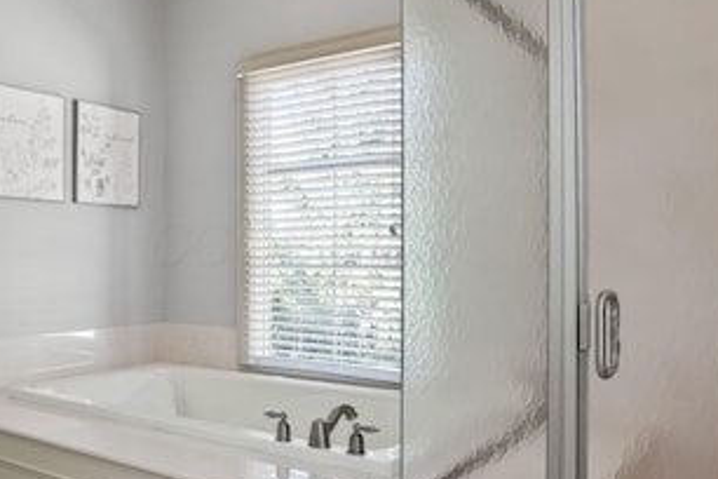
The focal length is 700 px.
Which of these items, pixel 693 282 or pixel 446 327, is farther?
pixel 446 327

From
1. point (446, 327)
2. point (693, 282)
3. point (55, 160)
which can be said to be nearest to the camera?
point (693, 282)

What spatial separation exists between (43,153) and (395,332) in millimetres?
1710

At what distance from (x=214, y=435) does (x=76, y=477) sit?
44cm

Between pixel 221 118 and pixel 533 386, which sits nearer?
pixel 533 386

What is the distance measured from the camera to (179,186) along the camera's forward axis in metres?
3.54

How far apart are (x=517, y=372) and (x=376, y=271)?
1.41 metres

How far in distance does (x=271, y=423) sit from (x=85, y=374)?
2.92 feet

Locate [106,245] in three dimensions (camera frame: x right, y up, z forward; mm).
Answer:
(-1219, -29, 3280)

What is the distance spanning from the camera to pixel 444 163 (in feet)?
5.43

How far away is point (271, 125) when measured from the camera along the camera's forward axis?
127 inches

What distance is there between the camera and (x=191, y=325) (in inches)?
136

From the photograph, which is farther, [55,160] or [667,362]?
[55,160]

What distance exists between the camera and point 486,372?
161cm

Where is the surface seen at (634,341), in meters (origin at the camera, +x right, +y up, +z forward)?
(0.54, -0.20, 1.45)

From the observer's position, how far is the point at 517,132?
61.5 inches

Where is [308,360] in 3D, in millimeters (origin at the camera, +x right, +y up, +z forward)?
(-232, -537, 3102)

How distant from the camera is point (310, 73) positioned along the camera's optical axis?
311cm

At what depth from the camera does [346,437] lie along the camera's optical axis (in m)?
2.74

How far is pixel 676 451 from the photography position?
140cm

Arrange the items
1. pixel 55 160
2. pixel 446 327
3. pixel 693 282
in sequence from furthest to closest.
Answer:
pixel 55 160
pixel 446 327
pixel 693 282

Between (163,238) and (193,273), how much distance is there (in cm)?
28

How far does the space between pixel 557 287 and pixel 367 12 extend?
71.4 inches
